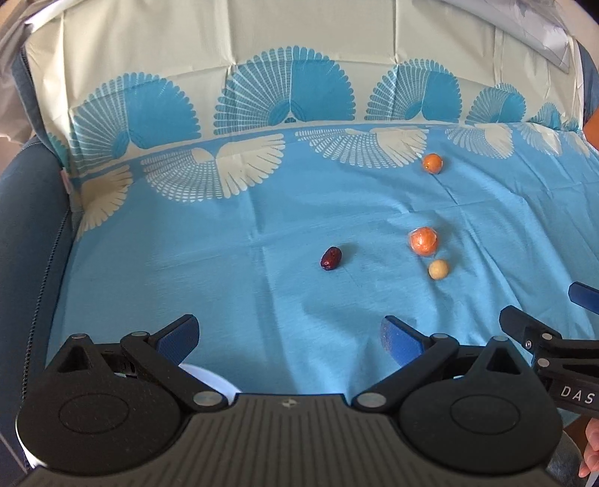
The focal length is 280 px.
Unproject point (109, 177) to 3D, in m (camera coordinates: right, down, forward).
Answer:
(-0.353, -0.141, 0.443)

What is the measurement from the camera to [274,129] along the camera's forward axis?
0.495 m

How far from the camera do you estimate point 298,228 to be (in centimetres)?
37.8

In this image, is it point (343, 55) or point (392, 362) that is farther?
point (343, 55)

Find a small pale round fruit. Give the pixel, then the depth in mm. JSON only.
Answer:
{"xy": [438, 269], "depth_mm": 310}

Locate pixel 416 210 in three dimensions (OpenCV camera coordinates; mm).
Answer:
(187, -60, 385)

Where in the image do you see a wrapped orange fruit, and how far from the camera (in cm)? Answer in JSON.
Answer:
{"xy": [423, 241], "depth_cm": 32.6}

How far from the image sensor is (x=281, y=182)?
0.433 metres

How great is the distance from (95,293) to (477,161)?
28.20 inches

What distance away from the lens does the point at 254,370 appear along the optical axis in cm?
26.9

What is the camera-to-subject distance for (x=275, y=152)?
1.552 feet

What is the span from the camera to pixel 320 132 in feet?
1.642

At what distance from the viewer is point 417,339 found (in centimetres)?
10.1

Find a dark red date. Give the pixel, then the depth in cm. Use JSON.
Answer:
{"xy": [331, 257], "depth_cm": 33.2}

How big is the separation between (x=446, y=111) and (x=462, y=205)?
306 mm

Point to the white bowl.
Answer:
(210,378)

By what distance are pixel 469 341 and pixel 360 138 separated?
0.398 metres

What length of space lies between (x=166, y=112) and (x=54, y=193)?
0.257 meters

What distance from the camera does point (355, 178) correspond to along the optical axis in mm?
432

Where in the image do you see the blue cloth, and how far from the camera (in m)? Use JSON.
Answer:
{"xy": [225, 262], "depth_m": 0.352}

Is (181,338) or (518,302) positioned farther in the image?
(518,302)

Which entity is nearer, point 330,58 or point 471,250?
point 471,250
